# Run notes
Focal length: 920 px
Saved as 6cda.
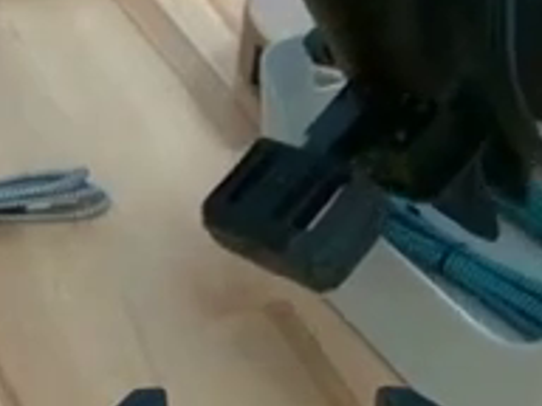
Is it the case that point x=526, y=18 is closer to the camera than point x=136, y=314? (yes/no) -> yes
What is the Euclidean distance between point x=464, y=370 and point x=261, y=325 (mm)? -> 86 mm
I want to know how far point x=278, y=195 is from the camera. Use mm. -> 273 mm
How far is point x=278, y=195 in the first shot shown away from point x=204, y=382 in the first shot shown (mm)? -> 100 mm
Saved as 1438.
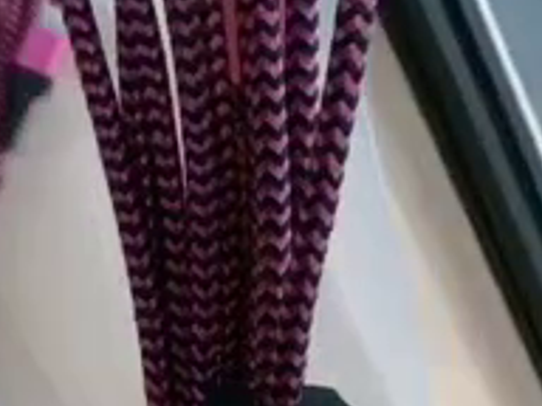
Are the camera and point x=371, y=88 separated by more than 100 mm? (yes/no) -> yes
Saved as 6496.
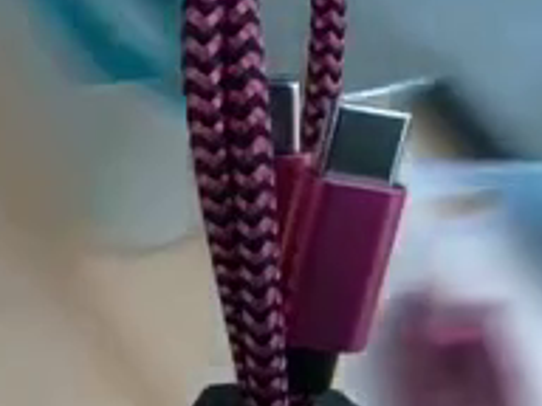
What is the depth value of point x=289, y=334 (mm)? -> 93 mm
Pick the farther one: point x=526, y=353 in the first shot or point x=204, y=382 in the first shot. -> point x=204, y=382 in the first shot
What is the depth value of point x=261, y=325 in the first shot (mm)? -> 365 mm
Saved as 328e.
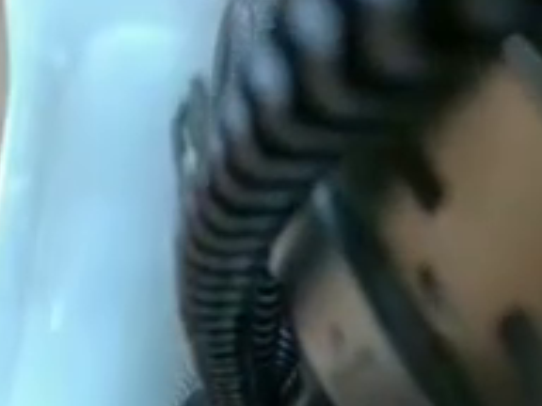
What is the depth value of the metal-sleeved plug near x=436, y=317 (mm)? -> 65 mm
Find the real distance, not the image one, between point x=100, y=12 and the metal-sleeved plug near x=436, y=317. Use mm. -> 211 mm
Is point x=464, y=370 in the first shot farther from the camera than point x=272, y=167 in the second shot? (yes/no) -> yes
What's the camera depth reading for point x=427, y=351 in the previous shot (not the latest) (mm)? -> 381 mm
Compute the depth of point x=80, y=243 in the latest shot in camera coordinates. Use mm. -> 251 mm
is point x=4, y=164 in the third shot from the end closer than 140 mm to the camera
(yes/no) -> no
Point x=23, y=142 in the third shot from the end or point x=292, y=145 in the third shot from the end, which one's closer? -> point x=292, y=145 in the third shot from the end
